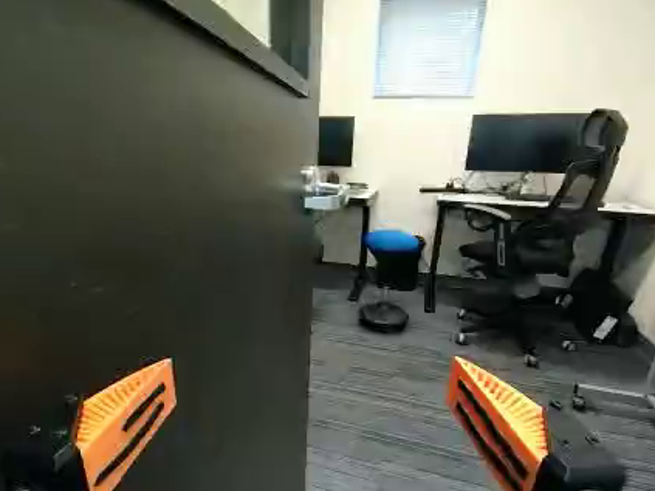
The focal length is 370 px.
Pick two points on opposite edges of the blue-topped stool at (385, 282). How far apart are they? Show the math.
True span: about 62.3 cm
Edge pixels: (376, 330), (396, 232)
Span in pixels = sqrt((396 - 376)^2 + (330 - 232)^2) = 100 px
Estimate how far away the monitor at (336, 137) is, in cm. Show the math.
True span: about 34.7 cm
Edge pixels: (335, 166), (337, 117)
Span in pixels = sqrt((337 - 335)^2 + (166 - 117)^2) = 49 px
Depth = focal length * true span / span in pixels = 370 * 34.7 / 49 = 262.0 cm
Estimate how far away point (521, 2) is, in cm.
232.3
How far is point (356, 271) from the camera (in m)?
3.04
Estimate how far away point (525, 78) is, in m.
2.44
